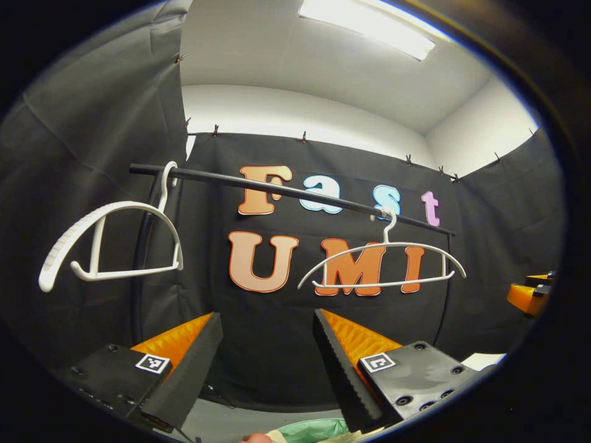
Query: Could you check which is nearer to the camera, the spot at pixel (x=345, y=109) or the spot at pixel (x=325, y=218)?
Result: The nearer to the camera, of the spot at pixel (x=345, y=109) and the spot at pixel (x=325, y=218), is the spot at pixel (x=325, y=218).
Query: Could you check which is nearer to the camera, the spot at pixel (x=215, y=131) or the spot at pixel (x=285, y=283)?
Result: The nearer to the camera, of the spot at pixel (x=215, y=131) and the spot at pixel (x=285, y=283), is the spot at pixel (x=285, y=283).
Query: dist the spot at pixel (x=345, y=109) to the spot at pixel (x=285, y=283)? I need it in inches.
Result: The distance of the spot at pixel (x=345, y=109) from the spot at pixel (x=285, y=283) is about 83.5 inches.
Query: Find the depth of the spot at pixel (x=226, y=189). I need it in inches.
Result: From the lens, the spot at pixel (x=226, y=189) is about 39.0 inches away.
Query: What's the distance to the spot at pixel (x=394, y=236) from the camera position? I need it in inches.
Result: Measured from the camera, the spot at pixel (x=394, y=236) is 40.0 inches away.
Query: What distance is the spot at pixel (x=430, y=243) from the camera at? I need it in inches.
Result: The range from the camera to the spot at pixel (x=430, y=243) is 40.3 inches.
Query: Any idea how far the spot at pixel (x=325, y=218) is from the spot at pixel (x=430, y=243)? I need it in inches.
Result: distance from the spot at pixel (x=325, y=218) to the spot at pixel (x=430, y=243) is roughly 28.5 inches
